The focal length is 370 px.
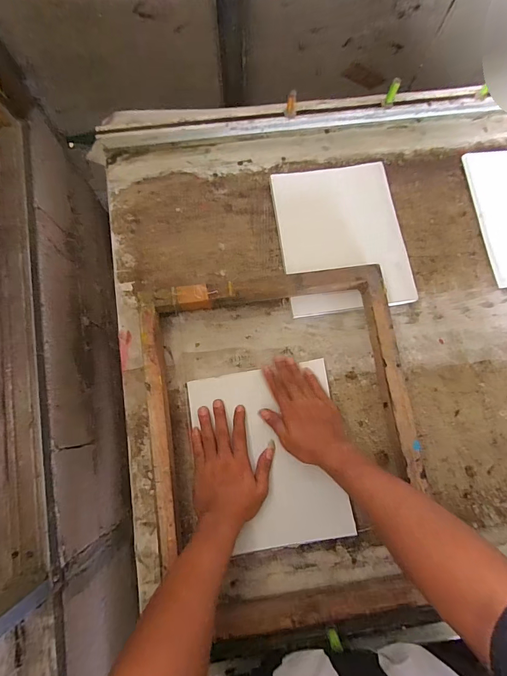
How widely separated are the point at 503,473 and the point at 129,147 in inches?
33.41

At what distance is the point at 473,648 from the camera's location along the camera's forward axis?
1.127 ft

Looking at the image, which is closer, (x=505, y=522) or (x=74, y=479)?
(x=505, y=522)

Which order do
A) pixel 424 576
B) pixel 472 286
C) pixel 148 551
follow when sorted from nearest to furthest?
pixel 424 576 < pixel 148 551 < pixel 472 286

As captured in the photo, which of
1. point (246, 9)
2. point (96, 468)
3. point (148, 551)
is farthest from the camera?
point (96, 468)

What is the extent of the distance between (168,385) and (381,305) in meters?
0.370

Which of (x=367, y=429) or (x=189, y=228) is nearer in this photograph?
(x=367, y=429)

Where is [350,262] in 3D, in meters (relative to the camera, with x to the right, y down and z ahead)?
(0.171, -0.134, 0.646)

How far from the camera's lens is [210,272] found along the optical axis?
64.8 centimetres

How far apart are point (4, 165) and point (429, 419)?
1057mm

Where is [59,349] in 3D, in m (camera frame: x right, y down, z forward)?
(-0.466, 0.027, 0.877)

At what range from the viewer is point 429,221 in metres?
0.665

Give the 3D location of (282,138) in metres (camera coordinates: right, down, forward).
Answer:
(0.054, -0.375, 0.688)

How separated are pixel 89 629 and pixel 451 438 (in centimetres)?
87.4

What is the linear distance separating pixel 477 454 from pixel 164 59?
1109 mm

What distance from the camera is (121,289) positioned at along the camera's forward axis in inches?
24.79

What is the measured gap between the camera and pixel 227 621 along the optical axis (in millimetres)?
488

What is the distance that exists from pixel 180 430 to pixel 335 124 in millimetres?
618

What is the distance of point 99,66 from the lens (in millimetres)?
938

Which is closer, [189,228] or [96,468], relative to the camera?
[189,228]

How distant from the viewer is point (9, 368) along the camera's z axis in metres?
0.768

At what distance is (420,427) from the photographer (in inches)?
23.68

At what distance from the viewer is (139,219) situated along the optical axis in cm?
65.5
